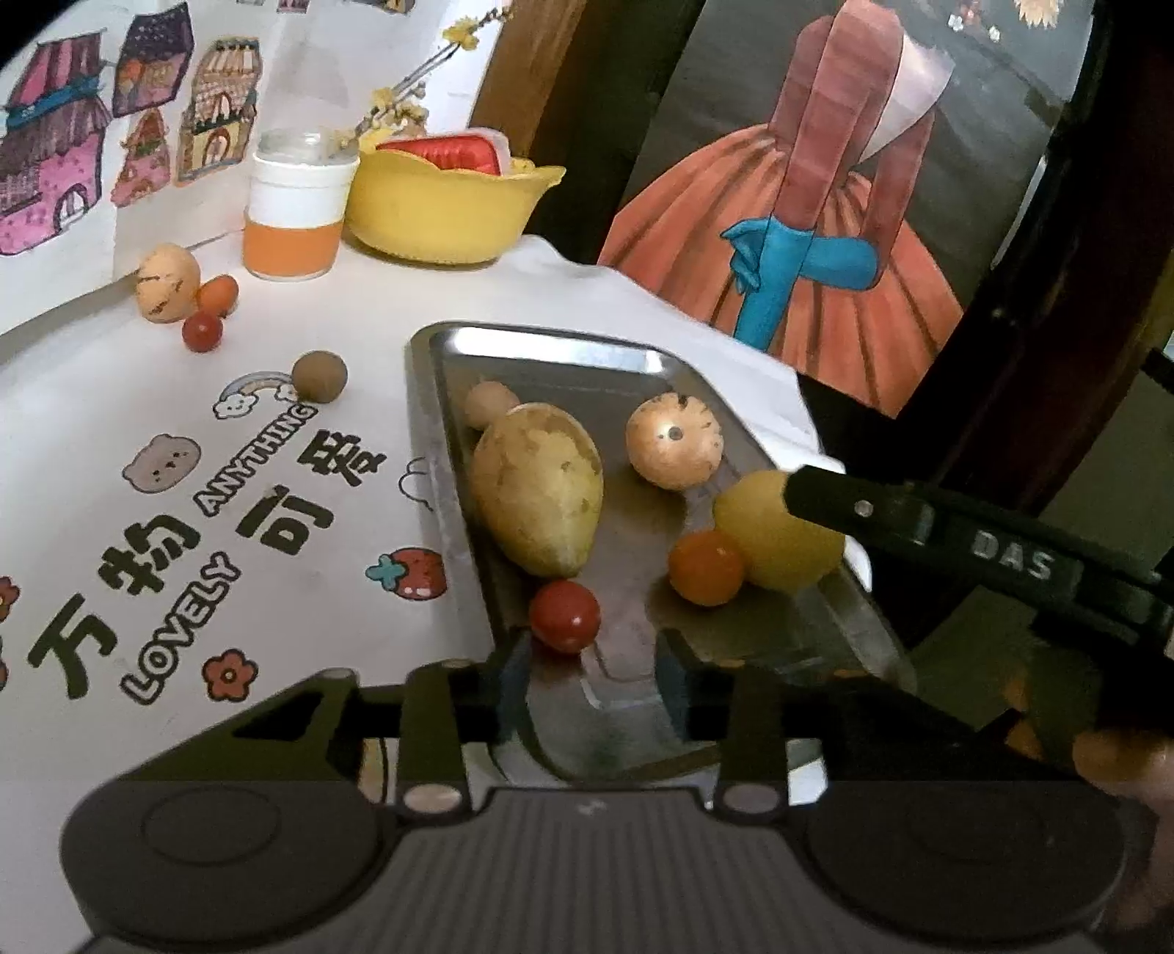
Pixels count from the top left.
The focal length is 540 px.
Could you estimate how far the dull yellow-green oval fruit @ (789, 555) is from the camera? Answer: 227 mm
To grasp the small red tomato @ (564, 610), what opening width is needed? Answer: 25 mm
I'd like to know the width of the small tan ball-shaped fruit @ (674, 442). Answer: 50 mm
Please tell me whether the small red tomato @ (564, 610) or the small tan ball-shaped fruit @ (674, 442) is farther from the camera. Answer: the small tan ball-shaped fruit
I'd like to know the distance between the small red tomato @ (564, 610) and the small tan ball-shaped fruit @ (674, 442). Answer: 119 mm
